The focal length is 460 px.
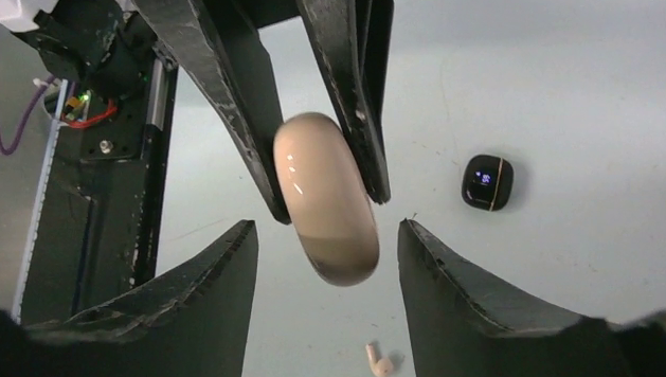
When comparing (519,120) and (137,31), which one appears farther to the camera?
(137,31)

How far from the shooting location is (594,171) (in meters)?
0.439

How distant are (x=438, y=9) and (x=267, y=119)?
438 millimetres

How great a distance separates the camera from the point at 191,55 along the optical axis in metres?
0.125

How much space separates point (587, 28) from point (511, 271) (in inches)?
11.08

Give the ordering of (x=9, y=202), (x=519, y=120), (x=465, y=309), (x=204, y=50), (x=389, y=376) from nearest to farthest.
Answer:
(x=465, y=309) → (x=204, y=50) → (x=389, y=376) → (x=519, y=120) → (x=9, y=202)

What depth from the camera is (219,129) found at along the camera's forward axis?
0.502 meters

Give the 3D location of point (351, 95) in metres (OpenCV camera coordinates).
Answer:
(0.005, -0.026, 0.126)

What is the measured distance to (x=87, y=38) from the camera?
0.411 metres

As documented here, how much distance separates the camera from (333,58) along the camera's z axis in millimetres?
122

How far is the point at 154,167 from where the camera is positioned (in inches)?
19.64

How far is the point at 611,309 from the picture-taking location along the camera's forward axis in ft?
1.312

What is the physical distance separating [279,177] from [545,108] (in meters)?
0.414

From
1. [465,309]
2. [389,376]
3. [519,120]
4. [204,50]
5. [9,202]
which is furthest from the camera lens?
[9,202]

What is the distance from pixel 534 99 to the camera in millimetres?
469

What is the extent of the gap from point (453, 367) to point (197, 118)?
1.559ft

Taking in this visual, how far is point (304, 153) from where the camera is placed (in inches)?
4.90

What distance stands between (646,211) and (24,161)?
657mm

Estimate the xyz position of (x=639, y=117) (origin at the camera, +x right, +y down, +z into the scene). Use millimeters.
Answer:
(304, -71, 450)

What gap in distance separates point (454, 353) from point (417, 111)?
418 millimetres

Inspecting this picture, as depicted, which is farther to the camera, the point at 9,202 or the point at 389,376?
the point at 9,202

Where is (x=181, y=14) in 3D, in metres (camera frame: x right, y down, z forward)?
(-0.040, -0.046, 0.119)

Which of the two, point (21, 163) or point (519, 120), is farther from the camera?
point (21, 163)
